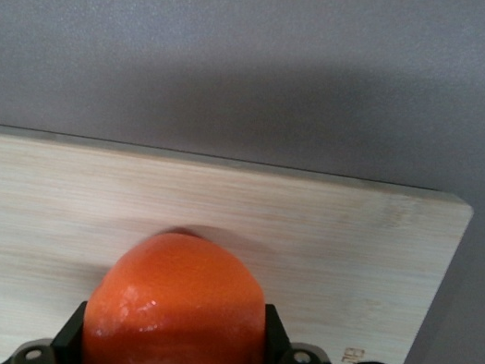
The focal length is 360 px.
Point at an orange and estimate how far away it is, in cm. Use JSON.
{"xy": [174, 325], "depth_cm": 11.7}
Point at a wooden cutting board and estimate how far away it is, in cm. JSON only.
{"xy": [18, 216], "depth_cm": 16.3}
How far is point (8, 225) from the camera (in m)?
0.17
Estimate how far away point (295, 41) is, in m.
0.14
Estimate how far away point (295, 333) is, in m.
0.18
